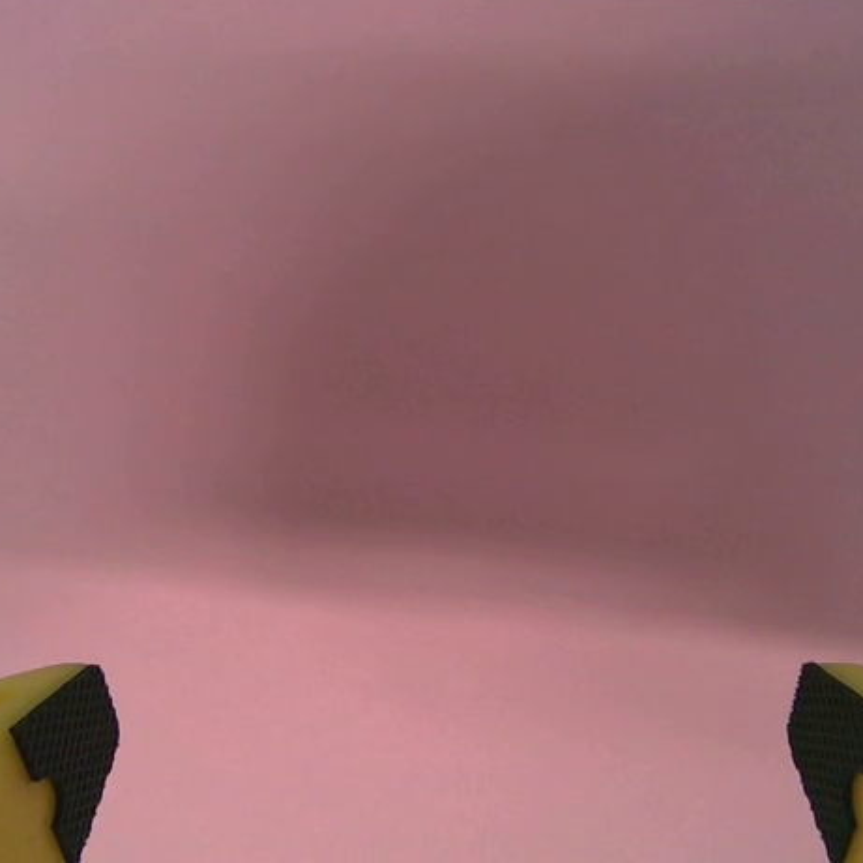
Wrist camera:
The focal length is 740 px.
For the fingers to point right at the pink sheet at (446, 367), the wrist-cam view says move up.
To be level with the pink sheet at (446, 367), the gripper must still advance 50 millimetres.
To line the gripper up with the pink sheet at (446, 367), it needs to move 1 millimetre left.
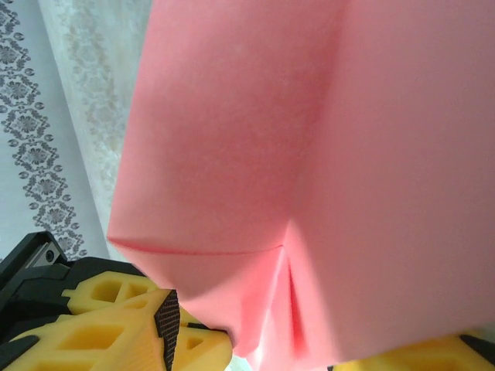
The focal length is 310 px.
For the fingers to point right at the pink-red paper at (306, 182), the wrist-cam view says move up.
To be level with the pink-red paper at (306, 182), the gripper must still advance 14 millimetres.
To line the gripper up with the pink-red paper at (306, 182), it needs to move 17 millimetres right.
